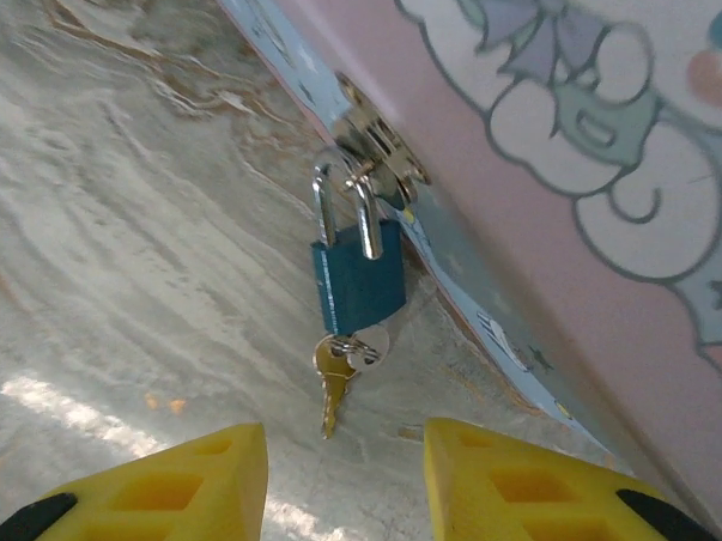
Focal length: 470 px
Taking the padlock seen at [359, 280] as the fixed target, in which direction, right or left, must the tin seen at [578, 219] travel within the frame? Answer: Left.
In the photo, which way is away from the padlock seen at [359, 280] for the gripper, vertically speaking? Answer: Down.
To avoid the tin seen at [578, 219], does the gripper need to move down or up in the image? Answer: Down.
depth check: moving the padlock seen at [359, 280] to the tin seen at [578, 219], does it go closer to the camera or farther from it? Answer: Closer.
